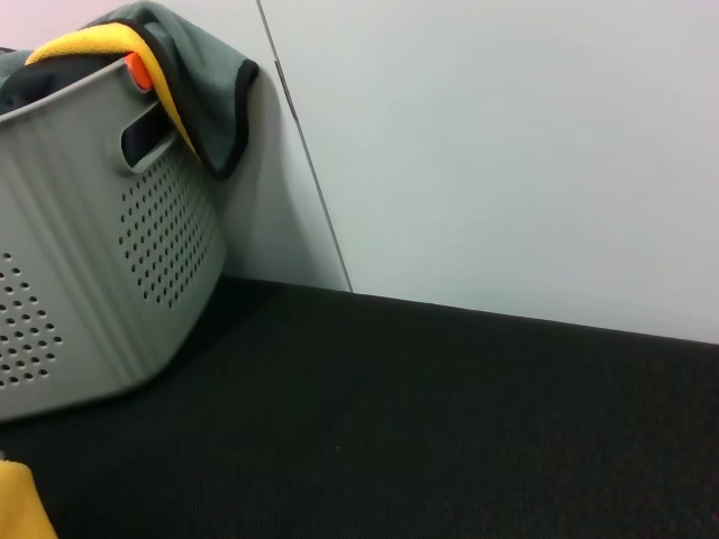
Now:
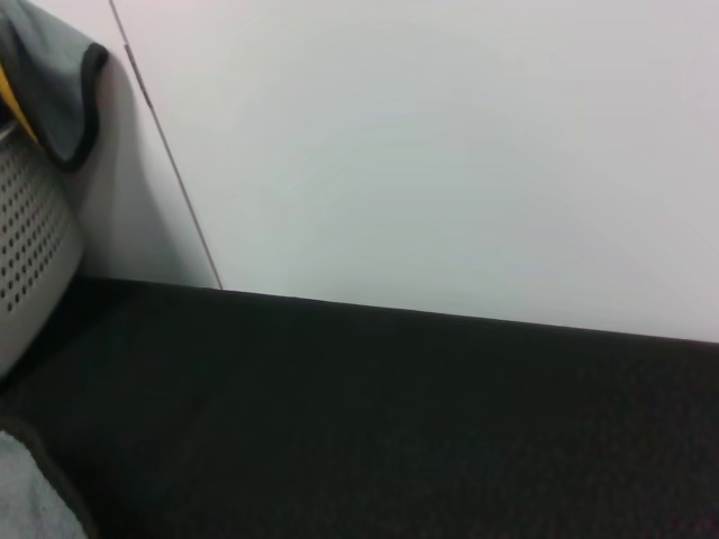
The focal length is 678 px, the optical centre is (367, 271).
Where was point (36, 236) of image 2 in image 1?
[191, 238]
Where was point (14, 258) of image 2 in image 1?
[174, 259]
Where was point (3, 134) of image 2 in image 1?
[166, 144]
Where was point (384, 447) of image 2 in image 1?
[531, 454]
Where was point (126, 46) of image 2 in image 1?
[276, 62]
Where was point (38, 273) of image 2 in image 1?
[193, 273]
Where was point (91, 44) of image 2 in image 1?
[244, 60]
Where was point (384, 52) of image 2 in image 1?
[532, 61]
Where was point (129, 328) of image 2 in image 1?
[273, 326]
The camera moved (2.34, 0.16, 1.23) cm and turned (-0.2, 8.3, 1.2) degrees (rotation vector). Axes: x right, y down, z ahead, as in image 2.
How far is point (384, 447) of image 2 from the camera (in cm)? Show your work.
In image 1: (531, 454)
Lens distortion: small
Corrected for the turn = (531, 454) rotated by (0.2, -8.3, -1.2) degrees = (433, 445)
Disparity in x = 433 - 384 = 49 px
Pixels from centre = 433 - 367 = 66 px
Depth = (focal length · move right - pixels from centre · move ahead) / disparity = (678 · 2.34 - 66 · 1.23) / 49 = (1586.52 - 81.18) / 49 = 1505.34 / 49 = 30.7 cm
